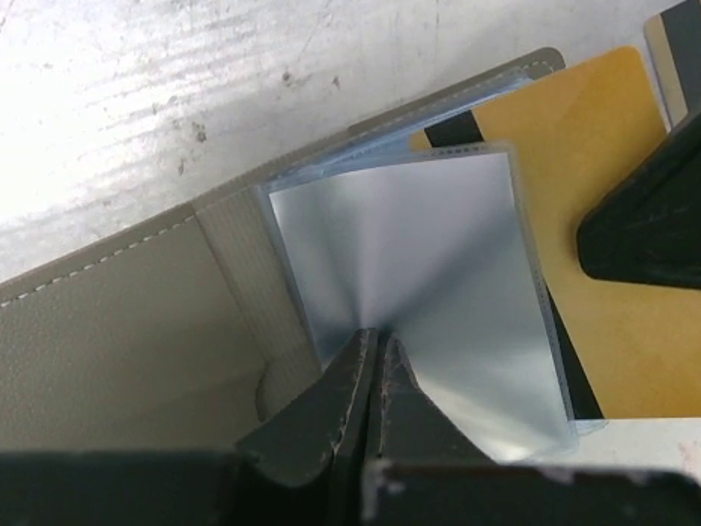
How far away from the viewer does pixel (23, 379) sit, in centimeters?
Roughly 14.4 cm.
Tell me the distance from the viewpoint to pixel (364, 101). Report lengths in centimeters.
I'd say 14.4 cm.
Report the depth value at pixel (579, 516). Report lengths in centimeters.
3.0 cm.
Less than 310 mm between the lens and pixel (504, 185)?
Yes
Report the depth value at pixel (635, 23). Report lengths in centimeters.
About 15.2 cm.
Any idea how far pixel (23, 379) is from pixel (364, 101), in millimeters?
~104 mm
